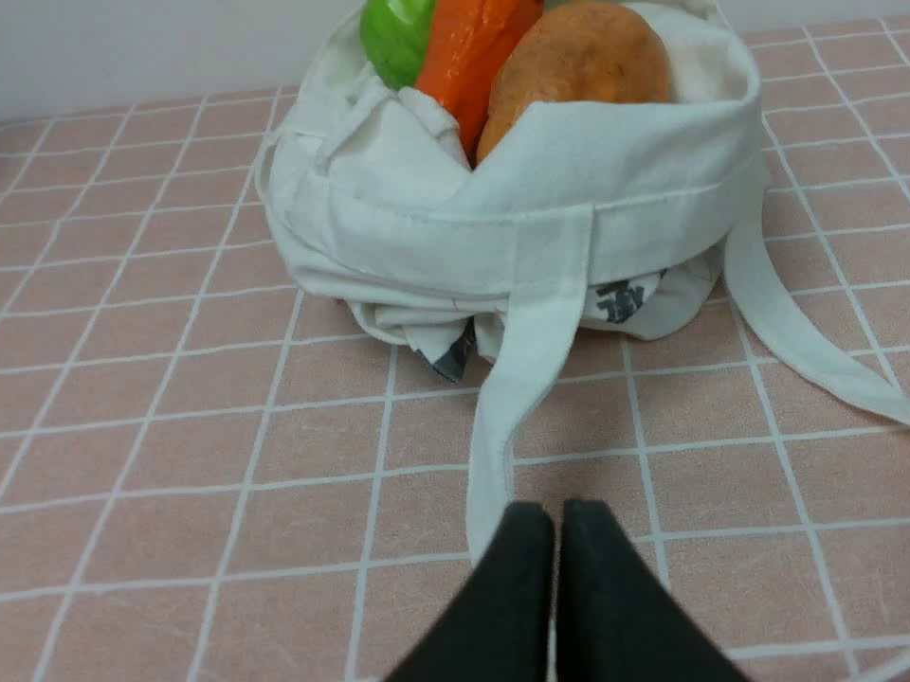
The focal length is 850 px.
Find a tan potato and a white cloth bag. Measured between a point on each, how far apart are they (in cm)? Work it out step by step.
Tan potato: at (591, 55), depth ≈ 29.3 cm
White cloth bag: at (612, 195), depth ≈ 27.1 cm
Offset in the image plane ≈ 5.2 cm
Depth offset = 29.3 - 27.1 = 2.2 cm
Straight-line distance = √(offset in the image plane² + depth offset²) = √(5.2² + 2.2²) = 5.6 cm
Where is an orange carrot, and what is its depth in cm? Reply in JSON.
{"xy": [464, 44], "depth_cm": 32.0}
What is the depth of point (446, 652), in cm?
7.8
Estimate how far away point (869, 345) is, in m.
0.337
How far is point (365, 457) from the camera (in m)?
0.313
